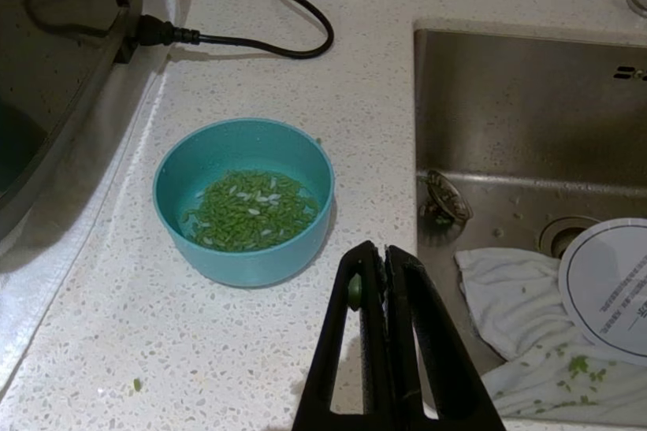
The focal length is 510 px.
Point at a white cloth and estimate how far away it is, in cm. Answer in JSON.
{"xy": [615, 369], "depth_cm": 53.7}
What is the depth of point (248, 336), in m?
0.32
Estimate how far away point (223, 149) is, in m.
0.36
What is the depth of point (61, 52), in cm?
30.7
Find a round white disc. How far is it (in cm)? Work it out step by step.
Pixel: (643, 291)
Endpoints: (643, 218), (643, 365)
Span in pixels = 365 − 218 = 147 px
Actual span ≈ 17.4 cm
Distance from the camera = focal length × actual span / span in pixels = 510 × 17.4 / 147 = 60.4 cm
